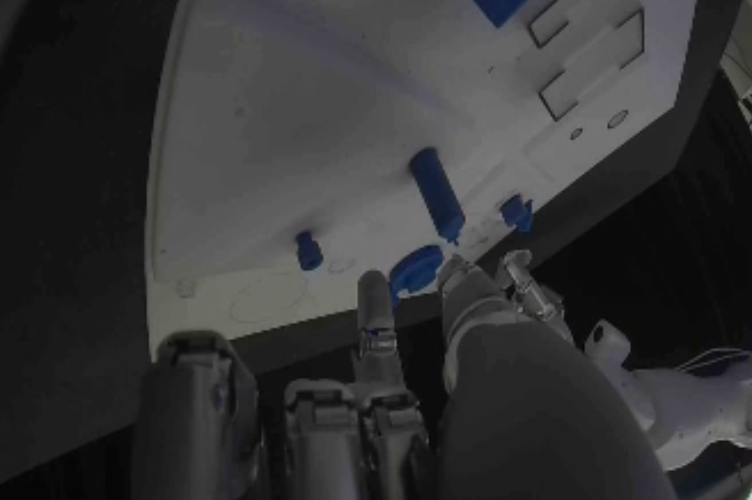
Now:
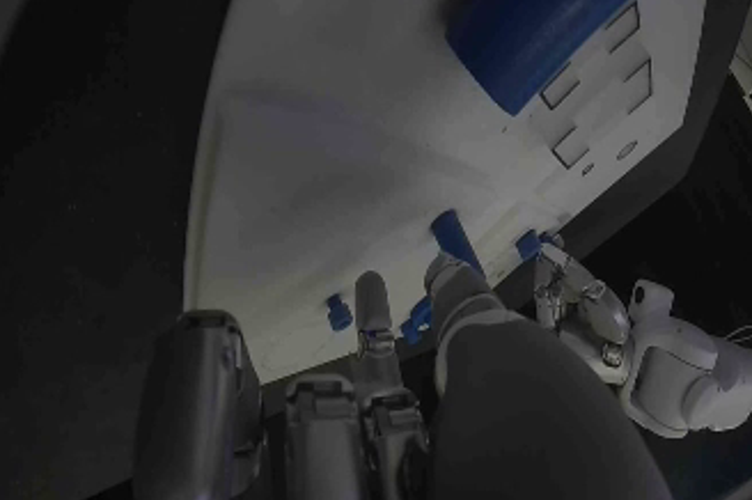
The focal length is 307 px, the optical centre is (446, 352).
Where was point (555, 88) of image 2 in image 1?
[544, 23]
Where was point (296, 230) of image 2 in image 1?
[265, 146]
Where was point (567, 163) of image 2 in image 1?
[555, 115]
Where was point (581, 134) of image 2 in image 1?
[569, 82]
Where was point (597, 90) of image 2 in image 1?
[588, 35]
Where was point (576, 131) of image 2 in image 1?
[565, 76]
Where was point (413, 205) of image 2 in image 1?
[392, 137]
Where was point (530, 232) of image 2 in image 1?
[516, 198]
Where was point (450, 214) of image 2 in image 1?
[431, 153]
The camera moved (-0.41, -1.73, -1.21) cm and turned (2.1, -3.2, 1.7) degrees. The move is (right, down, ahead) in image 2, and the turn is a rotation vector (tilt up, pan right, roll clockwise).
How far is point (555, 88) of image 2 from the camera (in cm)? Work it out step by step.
Same point in image 1: (544, 23)
Lens distortion: too large to triangulate
Depth by eye ≈ 11.9 cm
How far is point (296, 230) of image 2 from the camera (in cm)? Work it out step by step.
Same point in image 1: (265, 146)
Lens distortion: too large to triangulate
Depth by eye ≈ 11.4 cm
